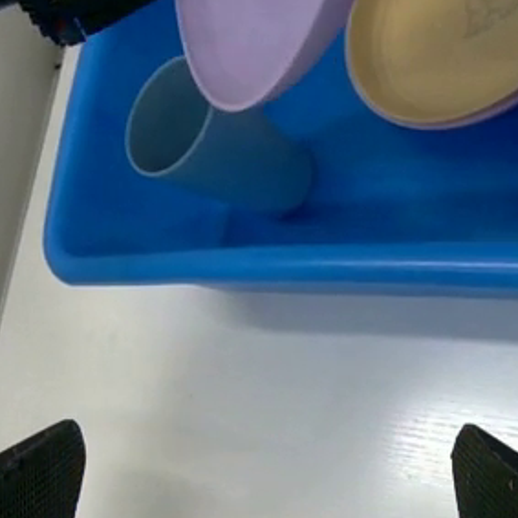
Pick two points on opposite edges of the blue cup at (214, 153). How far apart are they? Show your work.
Physical size ≈ 13.8 cm
Edges: (138, 99), (292, 208)
Size in pixels = √((292 - 138)² + (208 - 99)²) = 189 px
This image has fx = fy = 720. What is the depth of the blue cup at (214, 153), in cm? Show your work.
Depth = focal length × physical size / size in pixels = 720 × 13.8 / 189 = 52.6 cm
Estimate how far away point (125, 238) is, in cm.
55.4
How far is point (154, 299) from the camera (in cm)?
66.3
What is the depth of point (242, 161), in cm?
49.9
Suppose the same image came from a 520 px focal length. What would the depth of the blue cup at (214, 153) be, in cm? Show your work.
Depth = focal length × physical size / size in pixels = 520 × 13.8 / 189 = 38.0 cm
